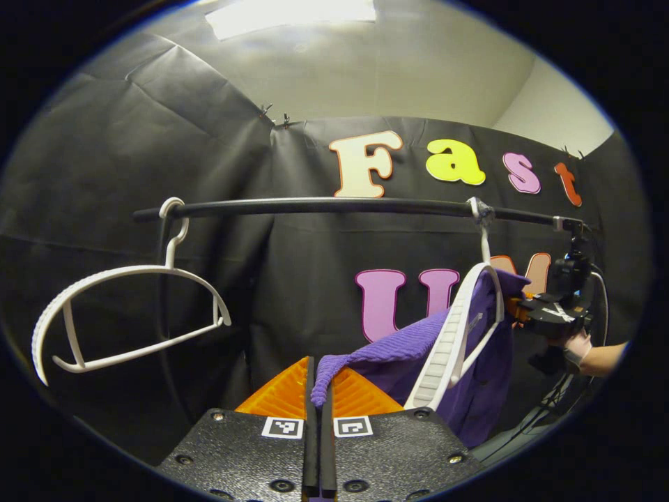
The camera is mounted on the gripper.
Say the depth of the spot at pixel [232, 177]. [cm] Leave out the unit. 57.1
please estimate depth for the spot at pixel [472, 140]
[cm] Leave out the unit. 68.4
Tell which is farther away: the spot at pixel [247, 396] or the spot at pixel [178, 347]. spot at pixel [247, 396]
